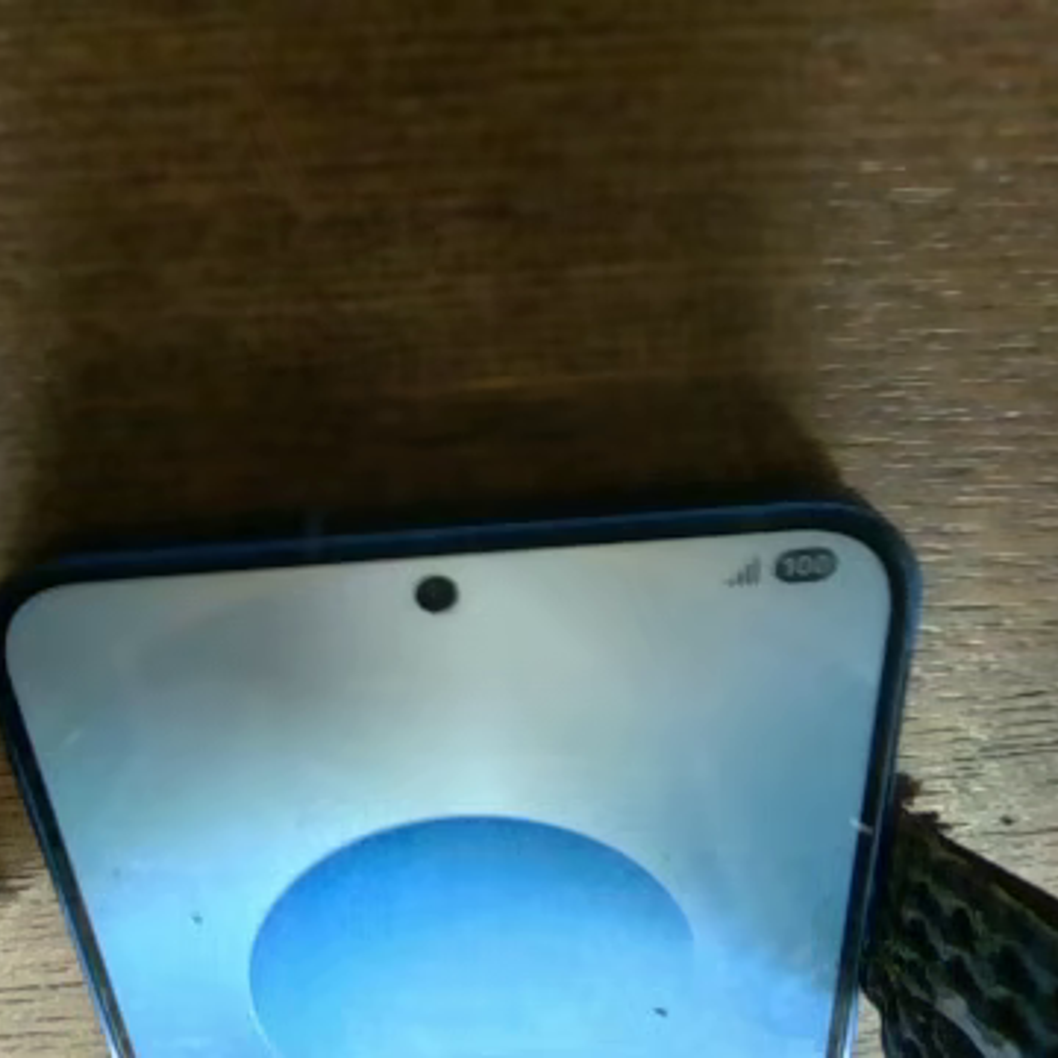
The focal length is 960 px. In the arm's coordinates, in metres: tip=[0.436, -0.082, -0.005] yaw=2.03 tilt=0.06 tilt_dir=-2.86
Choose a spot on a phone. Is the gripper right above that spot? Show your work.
Phone: pixel (456, 774)
Spot straight below the gripper: (427, 868)
Gap right in the image ≈ 0.002 m
Gap up in the image ≈ 0.016 m
Image right, in the arm's axes = (cos(yaw), sin(yaw)) = (cos(2.03), sin(2.03)) = (-0.443, 0.896)
Image up, in the arm's axes = (-sin(yaw), cos(yaw)) = (-0.896, -0.443)
Move = gap right * image right + gap up * image up = 0.002 * (-0.443, 0.896) + 0.016 * (-0.896, -0.443) = (-0.015, -0.005) m
Target = tip + move = (0.436, -0.082) + (-0.015, -0.005) = (0.421, -0.087) m
Length of the move = sqrt((-0.015)^2 + (-0.005)^2) = 0.016 m
Lined up (within 0.02 m)? 0.016 < 0.02, so yes
